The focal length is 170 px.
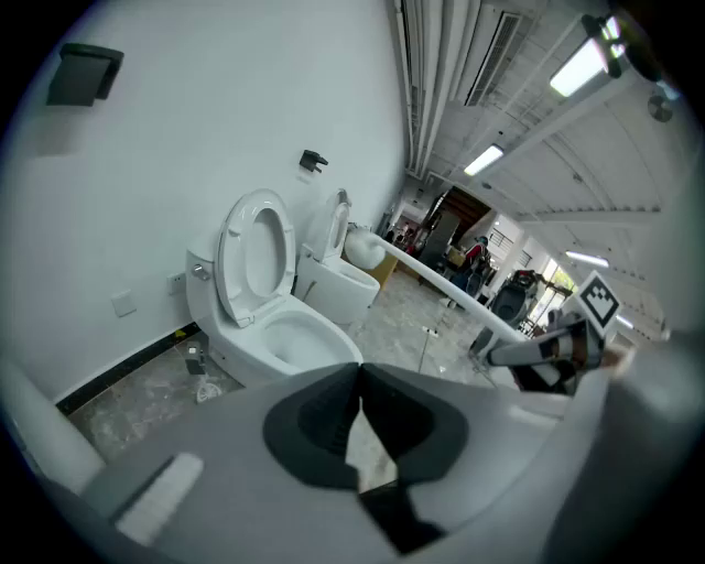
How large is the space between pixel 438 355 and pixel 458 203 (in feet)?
15.910

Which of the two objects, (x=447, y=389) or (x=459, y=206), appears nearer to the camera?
(x=447, y=389)

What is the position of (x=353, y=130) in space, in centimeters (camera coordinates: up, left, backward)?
(133.2, 3.9, -116.9)

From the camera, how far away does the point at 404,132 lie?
2.420 m

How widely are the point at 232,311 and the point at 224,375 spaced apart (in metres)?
0.498

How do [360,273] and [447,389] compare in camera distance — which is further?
[360,273]

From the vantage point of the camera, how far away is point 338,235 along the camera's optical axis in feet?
4.800

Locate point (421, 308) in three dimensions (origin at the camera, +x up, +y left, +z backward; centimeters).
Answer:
(-45.4, -104.8, -261.3)

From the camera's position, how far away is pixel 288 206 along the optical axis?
103.0 centimetres

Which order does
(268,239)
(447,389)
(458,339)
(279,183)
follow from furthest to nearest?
(458,339), (279,183), (268,239), (447,389)

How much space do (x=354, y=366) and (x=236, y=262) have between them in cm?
50.7

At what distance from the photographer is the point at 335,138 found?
1.042 m

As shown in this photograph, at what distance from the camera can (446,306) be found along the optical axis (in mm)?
3398

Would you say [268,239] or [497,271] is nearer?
[268,239]

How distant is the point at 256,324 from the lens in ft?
1.837

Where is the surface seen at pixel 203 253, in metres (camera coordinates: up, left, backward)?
(0.084, 0.471, -0.398)

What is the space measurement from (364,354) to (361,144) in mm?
1997

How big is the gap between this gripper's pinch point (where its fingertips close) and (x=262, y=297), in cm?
60.0

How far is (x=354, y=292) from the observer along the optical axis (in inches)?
49.74

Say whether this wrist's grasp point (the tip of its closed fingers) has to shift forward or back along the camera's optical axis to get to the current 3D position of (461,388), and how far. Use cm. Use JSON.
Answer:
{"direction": "back", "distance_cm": 4.7}

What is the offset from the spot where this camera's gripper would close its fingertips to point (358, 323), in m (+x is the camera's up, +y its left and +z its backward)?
(-0.350, -0.003, -1.455)

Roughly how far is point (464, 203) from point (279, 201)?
568.0cm

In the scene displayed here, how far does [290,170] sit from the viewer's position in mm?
863

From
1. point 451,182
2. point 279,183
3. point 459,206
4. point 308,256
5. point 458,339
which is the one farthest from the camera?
point 459,206

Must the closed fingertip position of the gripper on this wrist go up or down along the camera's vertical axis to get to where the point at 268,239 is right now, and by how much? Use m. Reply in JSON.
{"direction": "up", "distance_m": 0.220}

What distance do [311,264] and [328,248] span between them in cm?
18.8

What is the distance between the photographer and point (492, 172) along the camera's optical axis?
2.596 meters
